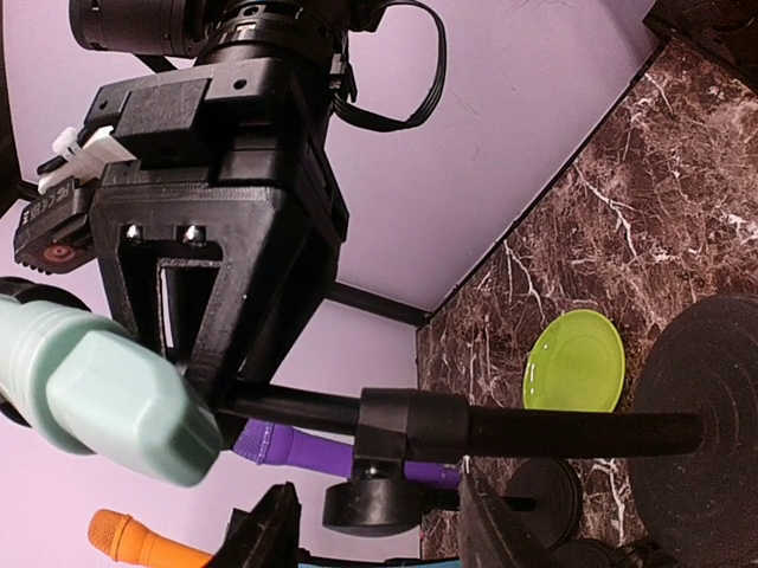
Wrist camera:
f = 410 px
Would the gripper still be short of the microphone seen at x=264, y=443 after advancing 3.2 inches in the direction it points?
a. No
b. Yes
b. Yes
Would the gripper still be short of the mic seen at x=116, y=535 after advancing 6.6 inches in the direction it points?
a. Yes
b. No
b. No
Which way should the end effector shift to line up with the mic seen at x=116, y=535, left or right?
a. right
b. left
b. left
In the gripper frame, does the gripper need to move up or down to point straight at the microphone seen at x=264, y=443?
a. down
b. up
a. down
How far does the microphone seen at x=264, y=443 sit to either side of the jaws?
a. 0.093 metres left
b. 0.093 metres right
a. 0.093 metres left
